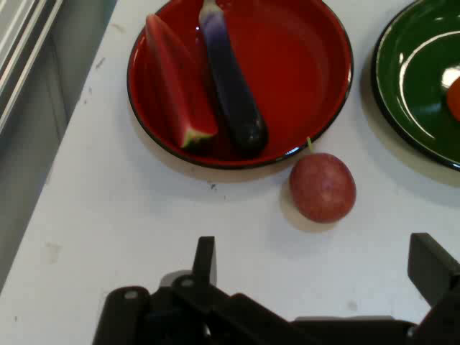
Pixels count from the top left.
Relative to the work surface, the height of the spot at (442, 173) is zero centimetres.
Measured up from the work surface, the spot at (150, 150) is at zero centimetres.
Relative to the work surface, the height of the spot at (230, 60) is four centimetres.
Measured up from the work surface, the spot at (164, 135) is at three centimetres.
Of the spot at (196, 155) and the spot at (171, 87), the spot at (196, 155) is lower.
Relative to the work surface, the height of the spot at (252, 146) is three centimetres.
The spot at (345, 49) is three centimetres above the work surface.
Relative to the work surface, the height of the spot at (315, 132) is three centimetres.
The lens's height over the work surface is forty-three centimetres.
